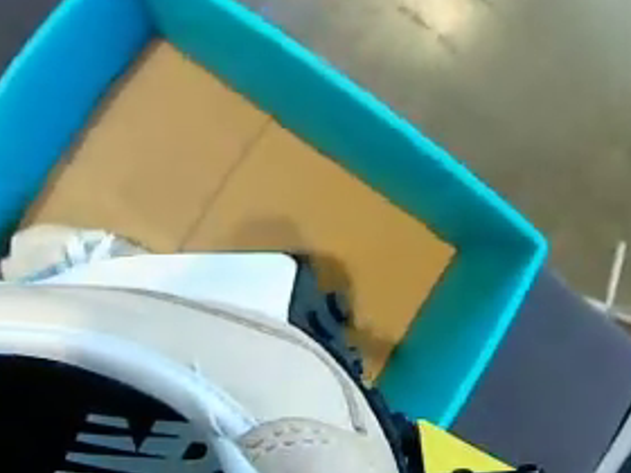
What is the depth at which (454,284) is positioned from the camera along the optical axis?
0.393 metres

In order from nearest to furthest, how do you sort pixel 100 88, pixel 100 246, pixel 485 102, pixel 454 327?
pixel 100 246
pixel 454 327
pixel 100 88
pixel 485 102

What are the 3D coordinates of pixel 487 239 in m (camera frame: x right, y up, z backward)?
(0.135, -0.002, -0.358)

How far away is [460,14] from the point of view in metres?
1.327

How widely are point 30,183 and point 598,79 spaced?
5.582 feet

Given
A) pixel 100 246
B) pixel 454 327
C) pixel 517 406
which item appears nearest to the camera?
pixel 100 246

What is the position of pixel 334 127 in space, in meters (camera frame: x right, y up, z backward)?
(0.013, 0.081, -0.348)

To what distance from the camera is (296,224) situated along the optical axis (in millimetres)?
416

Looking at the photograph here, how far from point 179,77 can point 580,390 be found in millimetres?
536

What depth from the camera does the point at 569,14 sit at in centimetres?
140.6

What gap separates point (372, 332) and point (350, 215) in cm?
10.8

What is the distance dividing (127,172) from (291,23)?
39.38 inches

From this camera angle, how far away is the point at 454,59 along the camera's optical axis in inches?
51.60

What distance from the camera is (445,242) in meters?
0.435

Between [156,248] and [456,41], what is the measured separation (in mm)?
1233

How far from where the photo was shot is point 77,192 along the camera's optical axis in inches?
15.18

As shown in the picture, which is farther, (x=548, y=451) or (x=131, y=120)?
(x=548, y=451)

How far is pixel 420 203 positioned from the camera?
0.387 meters

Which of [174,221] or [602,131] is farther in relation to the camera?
[602,131]

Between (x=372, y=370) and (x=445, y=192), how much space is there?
0.600 feet

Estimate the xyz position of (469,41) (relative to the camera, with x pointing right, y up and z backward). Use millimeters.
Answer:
(459, 609, -1325)

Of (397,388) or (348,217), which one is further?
(348,217)

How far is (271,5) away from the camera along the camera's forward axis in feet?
4.029
